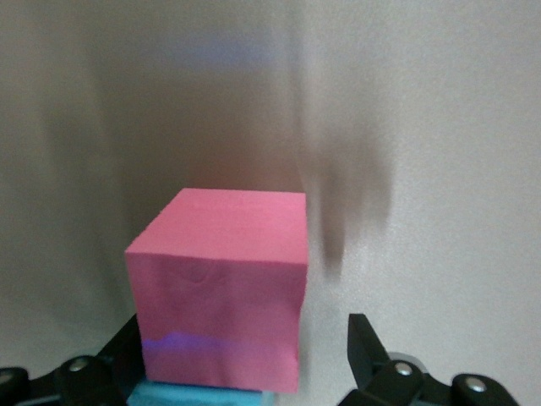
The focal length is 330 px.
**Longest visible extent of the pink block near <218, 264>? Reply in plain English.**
Roughly 3 inches.

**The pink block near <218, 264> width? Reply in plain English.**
It's about 2 inches across.

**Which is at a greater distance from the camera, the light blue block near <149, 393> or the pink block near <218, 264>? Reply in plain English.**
The light blue block is the more distant one.

